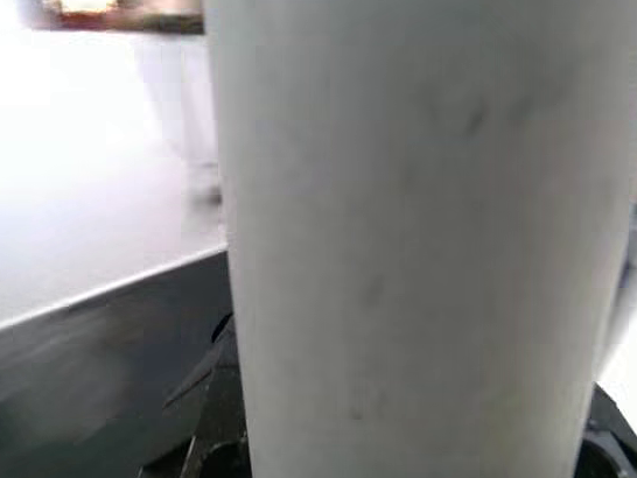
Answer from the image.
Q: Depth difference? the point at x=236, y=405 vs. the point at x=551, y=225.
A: 20 mm
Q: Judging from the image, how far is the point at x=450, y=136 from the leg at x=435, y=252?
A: 11 mm
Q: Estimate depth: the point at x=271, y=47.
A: 44 mm
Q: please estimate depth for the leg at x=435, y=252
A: 44 mm
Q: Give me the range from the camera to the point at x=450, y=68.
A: 38 mm
